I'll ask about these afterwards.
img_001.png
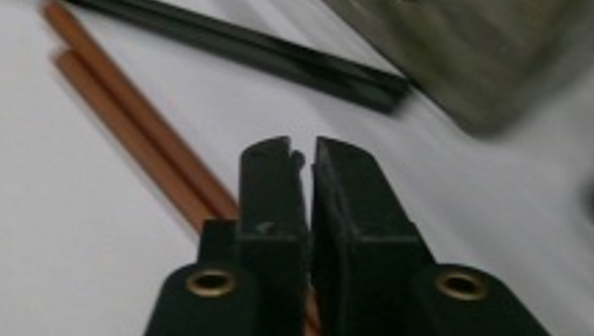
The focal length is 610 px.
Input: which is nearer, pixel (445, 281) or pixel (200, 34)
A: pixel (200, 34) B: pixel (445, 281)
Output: B
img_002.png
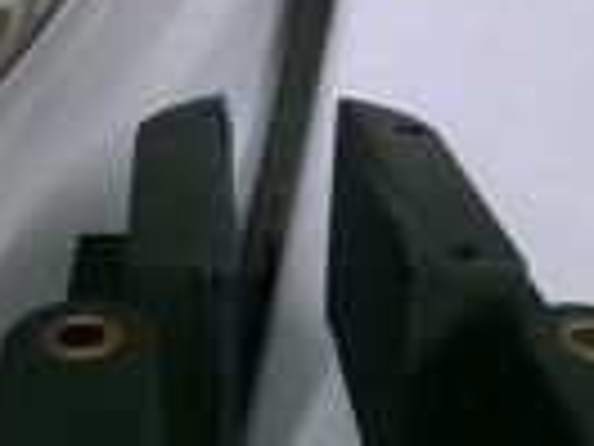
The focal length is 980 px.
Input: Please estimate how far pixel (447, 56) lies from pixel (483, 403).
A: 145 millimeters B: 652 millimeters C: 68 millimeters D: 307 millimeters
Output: C
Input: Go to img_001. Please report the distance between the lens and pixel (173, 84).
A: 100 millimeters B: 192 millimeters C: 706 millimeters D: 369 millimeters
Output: B
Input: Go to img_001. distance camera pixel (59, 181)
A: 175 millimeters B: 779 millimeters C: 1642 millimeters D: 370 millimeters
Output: A
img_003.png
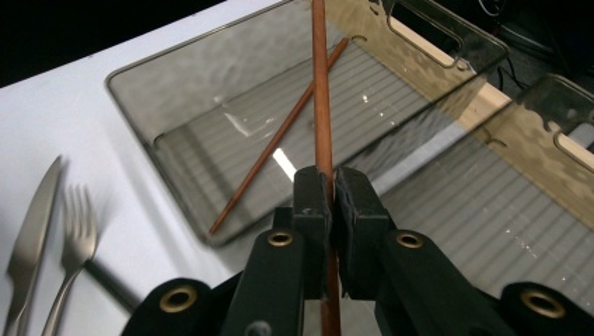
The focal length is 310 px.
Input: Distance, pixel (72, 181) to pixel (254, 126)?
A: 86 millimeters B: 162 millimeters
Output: B
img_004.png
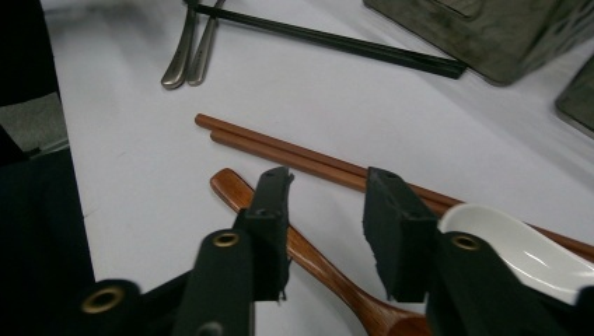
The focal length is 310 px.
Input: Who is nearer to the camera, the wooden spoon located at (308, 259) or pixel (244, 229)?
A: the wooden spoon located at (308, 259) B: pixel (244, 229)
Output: B
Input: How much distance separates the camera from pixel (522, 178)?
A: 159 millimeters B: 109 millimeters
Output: A
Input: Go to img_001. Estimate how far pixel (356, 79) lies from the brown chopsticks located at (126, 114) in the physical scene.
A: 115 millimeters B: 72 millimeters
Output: B
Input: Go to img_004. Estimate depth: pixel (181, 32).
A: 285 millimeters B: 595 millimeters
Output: A
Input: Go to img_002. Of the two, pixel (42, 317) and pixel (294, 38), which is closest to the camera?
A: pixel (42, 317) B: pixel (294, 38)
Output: A
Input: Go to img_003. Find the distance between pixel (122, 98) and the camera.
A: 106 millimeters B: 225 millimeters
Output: B
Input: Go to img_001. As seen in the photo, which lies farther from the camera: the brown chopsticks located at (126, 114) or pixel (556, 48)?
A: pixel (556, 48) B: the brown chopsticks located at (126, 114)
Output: B
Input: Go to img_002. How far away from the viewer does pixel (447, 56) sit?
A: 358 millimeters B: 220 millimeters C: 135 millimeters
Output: C
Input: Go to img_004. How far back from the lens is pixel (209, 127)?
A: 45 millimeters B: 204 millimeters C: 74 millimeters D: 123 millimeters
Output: B
